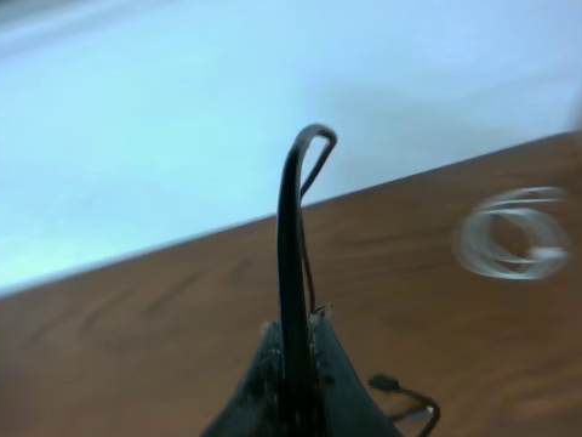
Measured in 3D, the distance from the spot at pixel (x=262, y=73) to the spot at pixel (x=382, y=40) is 0.136 meters.
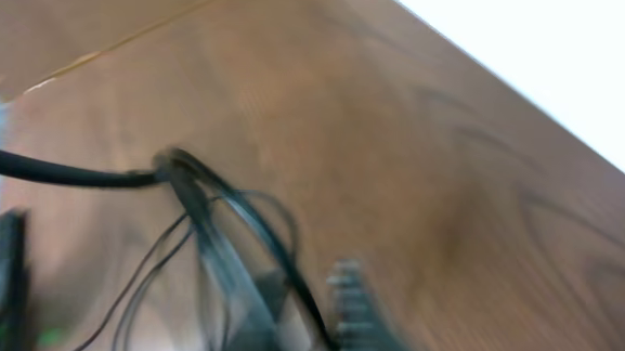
Measured in 3D, the distance from the spot at pixel (x=267, y=9) to the spot at pixel (x=298, y=7) is 0.069 meters.
